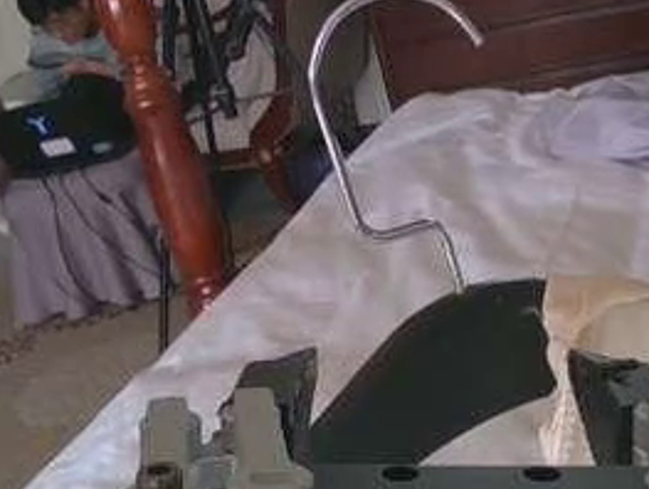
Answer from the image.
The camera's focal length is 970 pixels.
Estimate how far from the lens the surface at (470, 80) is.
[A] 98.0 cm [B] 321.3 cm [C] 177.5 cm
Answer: [B]
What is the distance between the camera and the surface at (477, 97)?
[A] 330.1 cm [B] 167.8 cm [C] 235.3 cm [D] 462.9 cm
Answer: [B]
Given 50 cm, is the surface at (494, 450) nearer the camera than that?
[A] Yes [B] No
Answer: [B]
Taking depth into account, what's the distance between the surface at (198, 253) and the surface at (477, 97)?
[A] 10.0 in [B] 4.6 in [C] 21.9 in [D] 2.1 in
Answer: [C]
